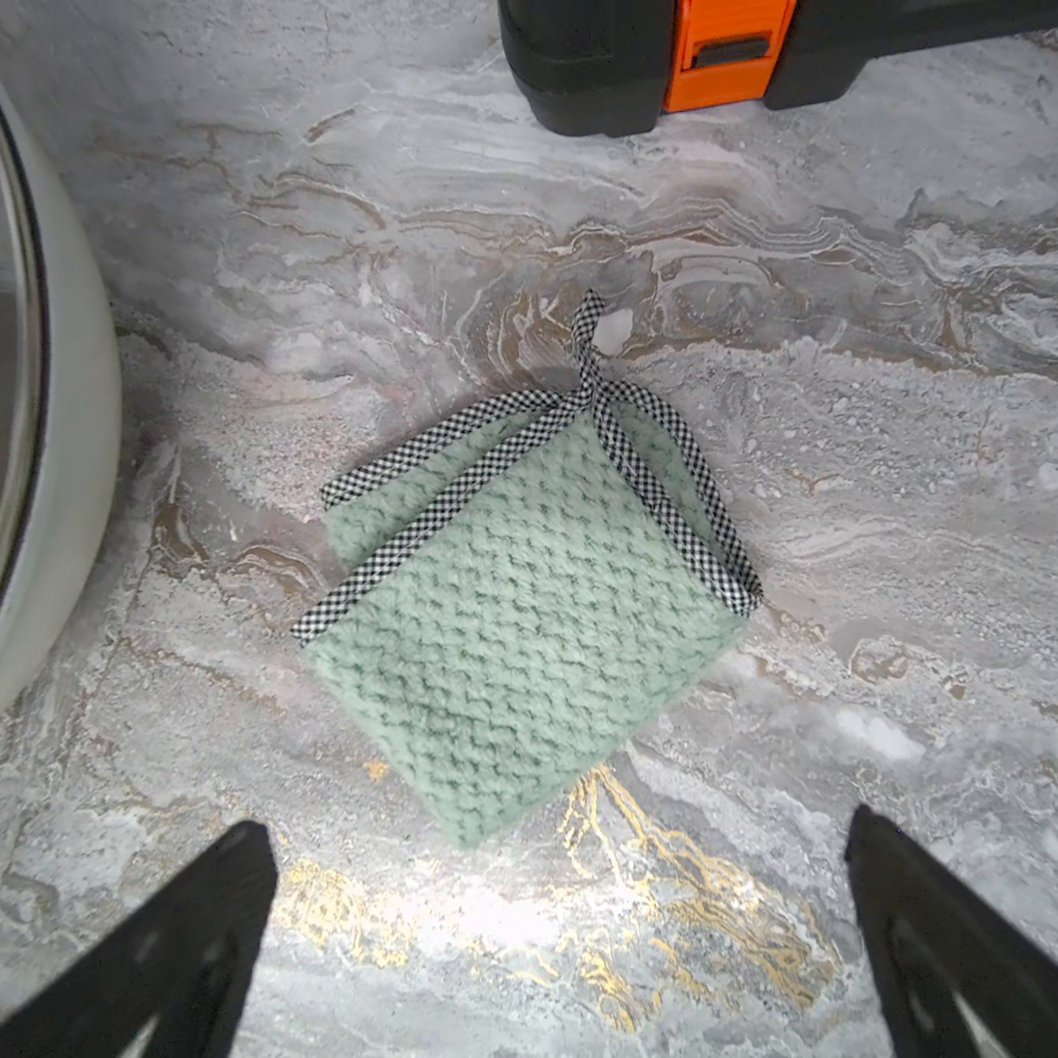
the pale green cloth located at (525,631), width
156 mm
What distance separates the pale green cloth located at (525,631) from the camera?
218 mm
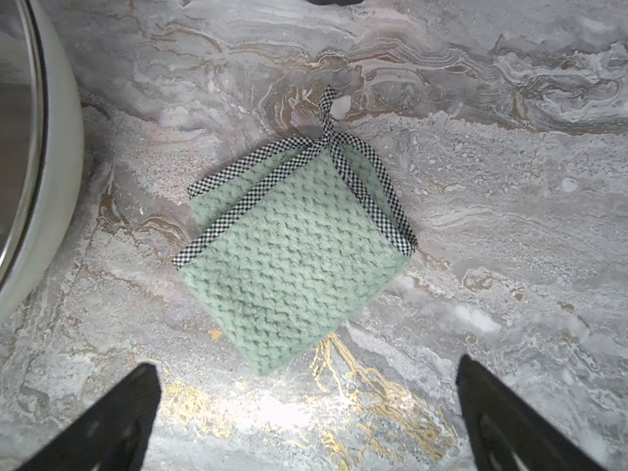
the cloth located at (294,265), width
156 mm
What distance separates the cloth located at (294,265) from the camera?
217 mm
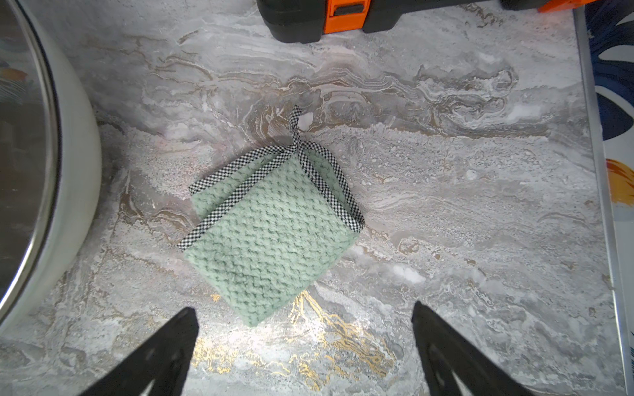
What distance separates the bench located at (446,206) from the camera?
225 mm
